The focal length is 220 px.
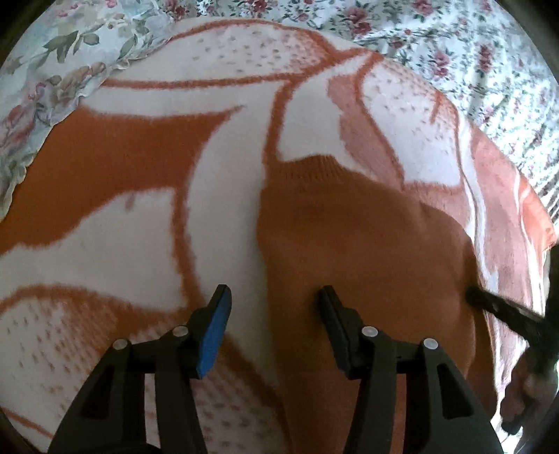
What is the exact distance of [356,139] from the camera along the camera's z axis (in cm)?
19.7

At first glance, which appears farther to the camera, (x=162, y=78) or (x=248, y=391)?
(x=162, y=78)

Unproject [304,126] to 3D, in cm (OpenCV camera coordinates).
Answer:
(2.9, -10.5, 19.0)

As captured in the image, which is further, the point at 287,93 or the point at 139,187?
the point at 287,93

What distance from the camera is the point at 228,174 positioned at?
0.536 feet

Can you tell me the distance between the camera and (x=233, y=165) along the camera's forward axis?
167 mm

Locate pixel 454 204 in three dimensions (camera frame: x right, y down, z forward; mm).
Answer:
(236, -39, 210)

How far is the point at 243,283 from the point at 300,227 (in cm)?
5.3

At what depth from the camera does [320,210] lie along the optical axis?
0.473 feet

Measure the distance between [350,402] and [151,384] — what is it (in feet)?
0.419

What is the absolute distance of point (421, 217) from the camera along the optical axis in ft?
0.513

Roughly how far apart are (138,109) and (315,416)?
0.298 meters

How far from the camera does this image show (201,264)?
139 mm

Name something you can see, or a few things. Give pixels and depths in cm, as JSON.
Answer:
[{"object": "orange garment", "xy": [367, 244], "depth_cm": 14.0}]

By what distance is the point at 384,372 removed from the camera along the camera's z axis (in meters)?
0.054

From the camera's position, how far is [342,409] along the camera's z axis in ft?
0.306

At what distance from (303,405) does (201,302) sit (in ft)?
0.301

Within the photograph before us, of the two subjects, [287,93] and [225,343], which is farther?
[287,93]
